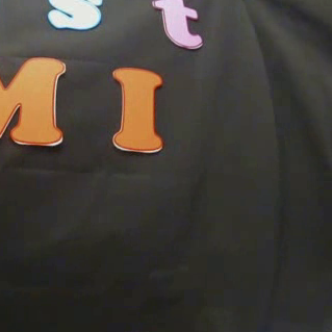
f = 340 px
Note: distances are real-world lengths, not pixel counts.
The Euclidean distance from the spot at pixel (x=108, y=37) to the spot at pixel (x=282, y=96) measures 69.6 cm.
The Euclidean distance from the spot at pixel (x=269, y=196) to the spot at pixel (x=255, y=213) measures 9.7 cm.
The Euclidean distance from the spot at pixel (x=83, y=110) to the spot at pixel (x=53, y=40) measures 30.9 cm.
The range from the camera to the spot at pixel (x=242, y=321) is 114.2 cm.
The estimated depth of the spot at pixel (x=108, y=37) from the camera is 112.4 cm.
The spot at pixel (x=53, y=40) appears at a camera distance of 104.9 cm.
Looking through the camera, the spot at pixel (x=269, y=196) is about 122.3 cm away.
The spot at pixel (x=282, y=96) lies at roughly 128.6 cm from the camera.
